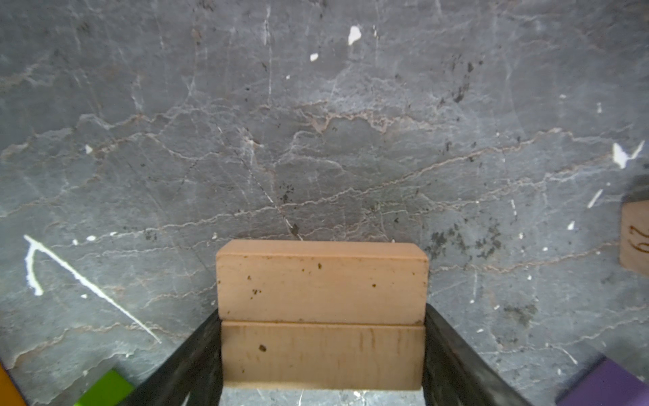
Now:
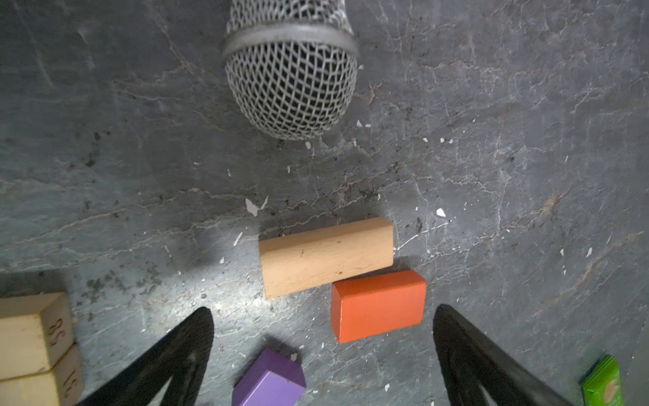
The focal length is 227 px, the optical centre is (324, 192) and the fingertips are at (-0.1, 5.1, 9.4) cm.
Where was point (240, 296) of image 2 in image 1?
[584, 278]
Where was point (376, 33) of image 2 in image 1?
out of view
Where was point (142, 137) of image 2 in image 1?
[512, 65]
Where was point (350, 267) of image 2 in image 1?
out of view
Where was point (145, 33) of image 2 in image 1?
out of view
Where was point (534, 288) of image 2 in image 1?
out of view
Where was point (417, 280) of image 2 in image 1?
out of view
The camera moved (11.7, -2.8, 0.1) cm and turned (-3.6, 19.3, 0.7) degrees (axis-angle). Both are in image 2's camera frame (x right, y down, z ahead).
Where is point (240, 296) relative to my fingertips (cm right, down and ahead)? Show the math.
In image 1: (584, 278)
Lens distortion: small
With the camera's turn undone = (584, 278) rotated by (3.6, -19.3, -0.7) degrees = (451, 241)
Shift in x = 451 - 240 = 211 px
Pixels from centre = 451 - 324 = 127 px
Depth = (focal length × move right - pixels from centre × move ahead) / shift = (227 × 11.7 - 127 × 0.1) / 211 = (2655.9 - 12.7) / 211 = 2643.2 / 211 = 12.5 cm
Right of the camera ≈ -4.6 cm
Down from the camera ≈ 5.4 cm
From the fingertips = (right, down, depth) - fingertips = (-4.6, 5.4, 12.5) - (-0.1, 5.1, 9.4) = (-4.5, 0.3, 3.1) cm
Would closing now pinch that exact spot? no
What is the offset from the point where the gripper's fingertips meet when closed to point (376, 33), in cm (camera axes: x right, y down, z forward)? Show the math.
In image 1: out of view, so can't triangulate
Depth by eye ≈ 12.2 cm
Right of the camera ≈ 2.8 cm
Down from the camera ≈ -8.0 cm
From the fingertips = (right, down, depth) - fingertips = (2.8, -8.0, 12.2) - (-0.1, 5.1, 9.4) = (2.9, -13.1, 2.8) cm
Would closing now pinch that exact spot? no
